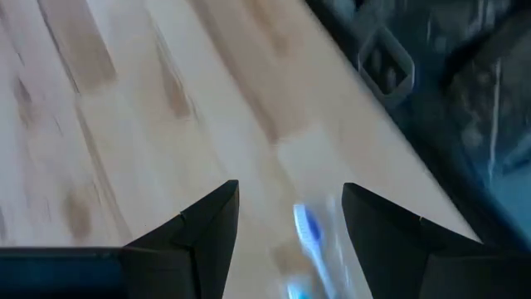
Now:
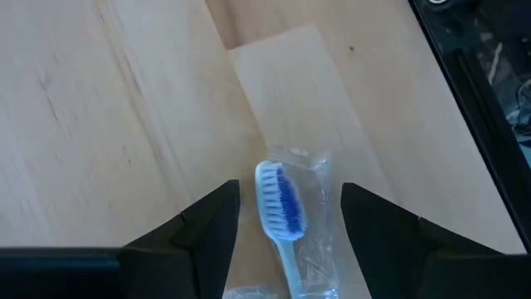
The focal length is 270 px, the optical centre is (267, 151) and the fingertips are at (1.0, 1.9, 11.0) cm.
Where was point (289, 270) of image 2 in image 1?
[320, 271]
